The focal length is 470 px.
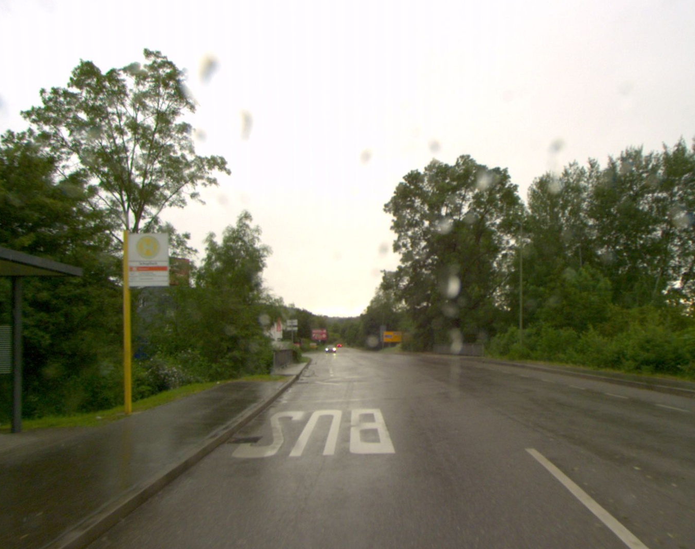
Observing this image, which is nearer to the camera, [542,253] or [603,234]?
[603,234]

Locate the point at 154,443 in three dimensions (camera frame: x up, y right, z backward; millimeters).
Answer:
(-2515, -2818, -6874)

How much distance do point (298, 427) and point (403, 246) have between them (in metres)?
40.3

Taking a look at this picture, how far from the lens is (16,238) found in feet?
37.2

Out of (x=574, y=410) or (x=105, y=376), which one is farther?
(x=105, y=376)

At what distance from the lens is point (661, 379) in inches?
545

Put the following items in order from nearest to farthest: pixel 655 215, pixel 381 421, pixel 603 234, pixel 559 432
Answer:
pixel 559 432
pixel 381 421
pixel 655 215
pixel 603 234

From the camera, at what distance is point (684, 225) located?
31.4 m

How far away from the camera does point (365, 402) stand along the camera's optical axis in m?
11.9

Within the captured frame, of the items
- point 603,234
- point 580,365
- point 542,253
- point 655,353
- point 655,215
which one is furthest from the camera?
point 542,253

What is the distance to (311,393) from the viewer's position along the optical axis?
1407 cm

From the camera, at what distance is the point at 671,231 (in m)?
32.5

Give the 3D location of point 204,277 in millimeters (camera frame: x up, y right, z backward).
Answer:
(-212, -6061, -20958)

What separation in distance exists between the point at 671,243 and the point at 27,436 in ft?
121

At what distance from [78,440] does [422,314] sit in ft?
150

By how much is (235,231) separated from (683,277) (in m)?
31.9

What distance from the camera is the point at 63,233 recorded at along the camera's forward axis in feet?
41.0

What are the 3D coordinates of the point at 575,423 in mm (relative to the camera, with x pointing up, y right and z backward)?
(-2817, 4361, -8360)

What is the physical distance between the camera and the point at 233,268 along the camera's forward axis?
21.2 meters

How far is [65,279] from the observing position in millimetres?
7006

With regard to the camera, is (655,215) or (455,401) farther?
(655,215)

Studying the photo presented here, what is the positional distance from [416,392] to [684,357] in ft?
28.9

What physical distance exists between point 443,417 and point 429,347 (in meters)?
46.9
